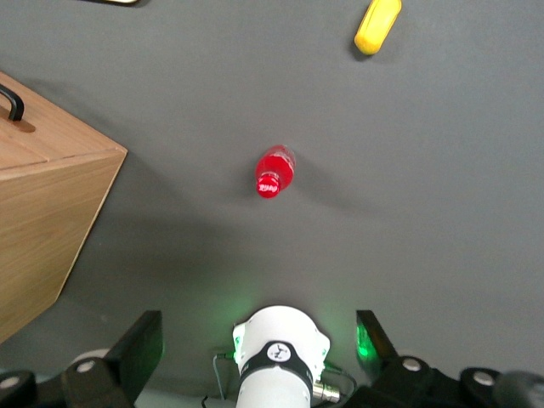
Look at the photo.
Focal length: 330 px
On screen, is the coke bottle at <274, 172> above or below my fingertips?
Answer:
Above
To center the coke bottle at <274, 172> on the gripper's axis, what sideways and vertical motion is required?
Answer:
0.006 meters to the right and 0.060 meters up
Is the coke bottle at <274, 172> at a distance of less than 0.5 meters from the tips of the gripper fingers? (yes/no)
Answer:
Yes
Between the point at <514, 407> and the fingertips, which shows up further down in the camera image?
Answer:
The point at <514, 407>
